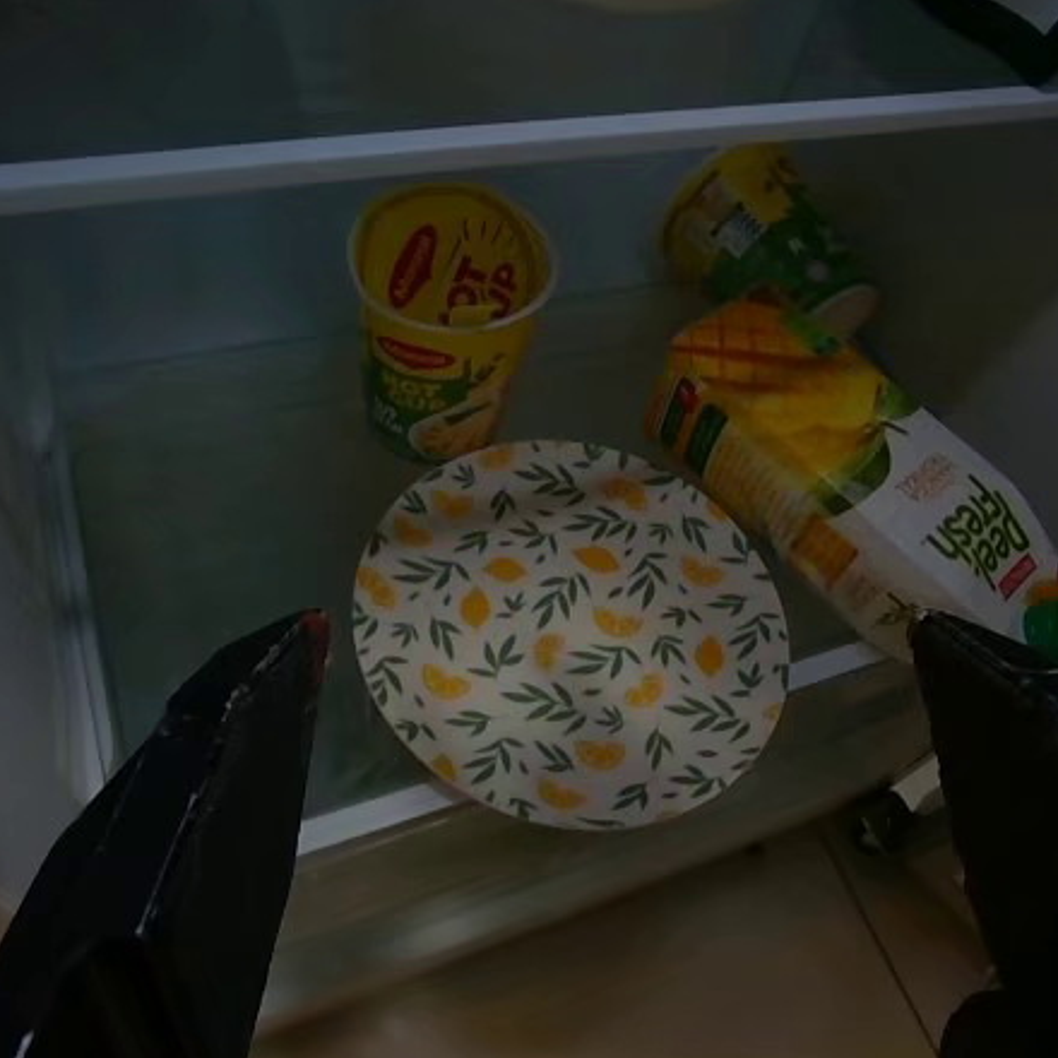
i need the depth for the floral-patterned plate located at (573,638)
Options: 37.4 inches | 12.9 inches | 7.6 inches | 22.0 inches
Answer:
12.9 inches
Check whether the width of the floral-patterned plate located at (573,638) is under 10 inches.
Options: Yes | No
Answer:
Yes
